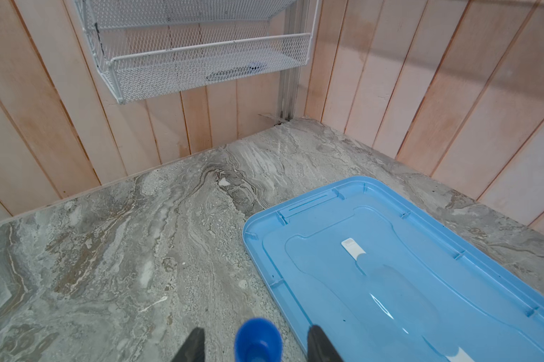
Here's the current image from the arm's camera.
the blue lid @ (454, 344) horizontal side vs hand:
right
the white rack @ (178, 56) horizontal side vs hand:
left
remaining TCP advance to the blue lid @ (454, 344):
3.1 inches
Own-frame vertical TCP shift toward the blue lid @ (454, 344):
down
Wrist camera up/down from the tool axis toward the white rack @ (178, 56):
up
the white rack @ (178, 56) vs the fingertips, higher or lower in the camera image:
higher
